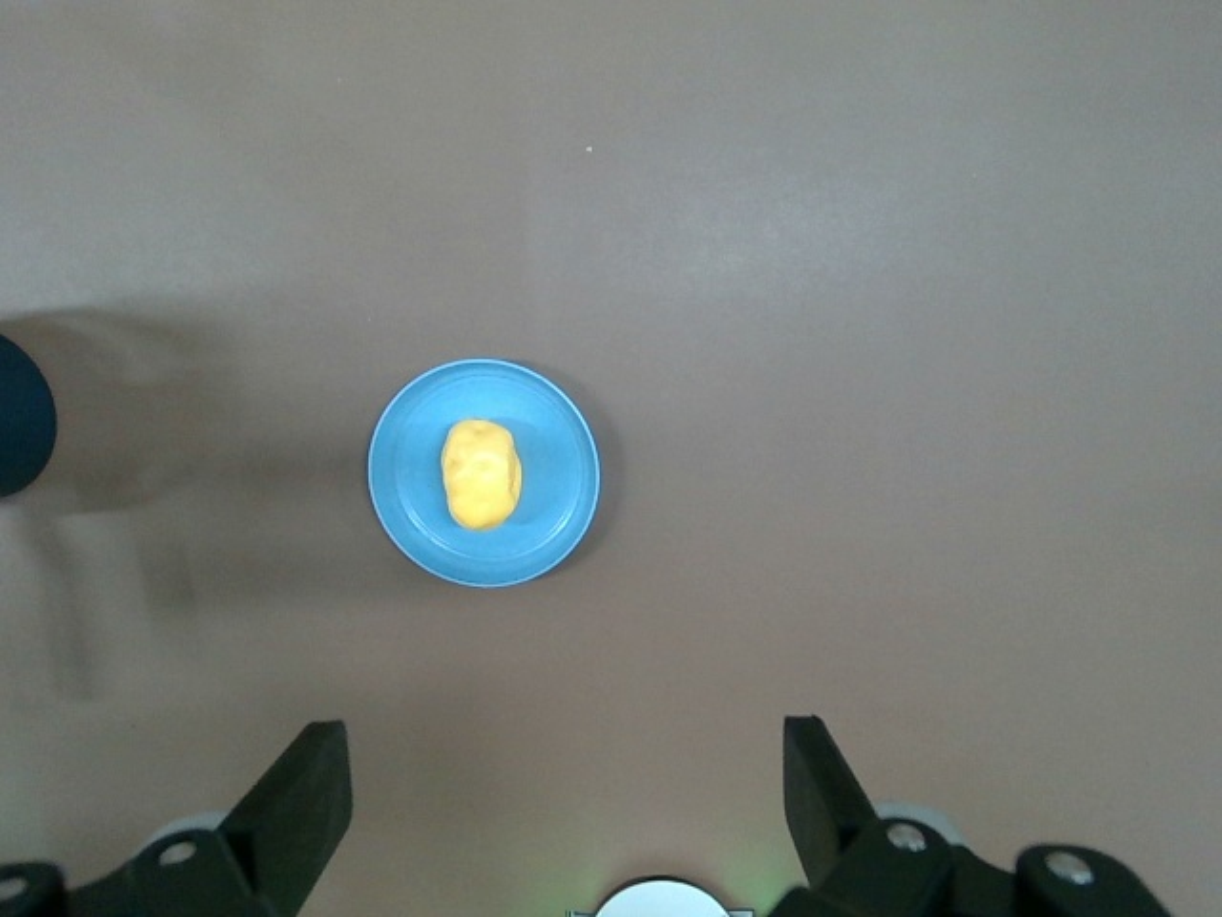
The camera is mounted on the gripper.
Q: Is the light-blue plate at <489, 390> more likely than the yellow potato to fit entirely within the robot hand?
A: no
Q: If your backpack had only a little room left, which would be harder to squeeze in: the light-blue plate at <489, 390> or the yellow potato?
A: the light-blue plate
